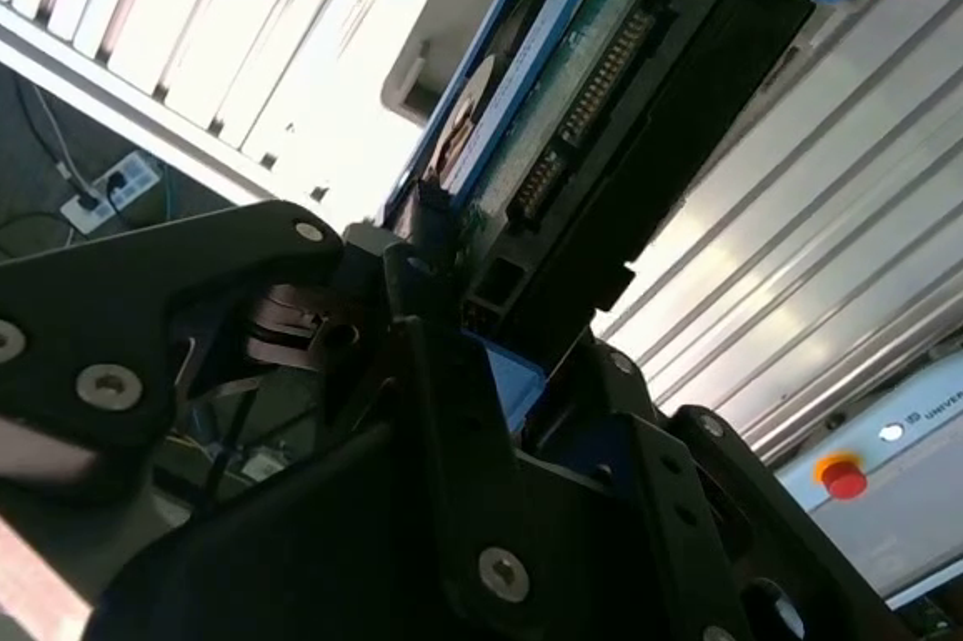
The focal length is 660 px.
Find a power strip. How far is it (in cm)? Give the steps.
Location: (140, 177)
Opposite edges: (99, 176), (124, 209)
Size in pixels = sqrt((124 - 99)^2 + (209 - 176)^2) = 41 px
Actual size ≈ 8.2 cm
Depth = focal length * actual size / size in pixels = 660 * 8.2 / 41 = 132.0 cm
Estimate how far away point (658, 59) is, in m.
0.11
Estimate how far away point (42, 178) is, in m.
1.38
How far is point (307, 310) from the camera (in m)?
0.11
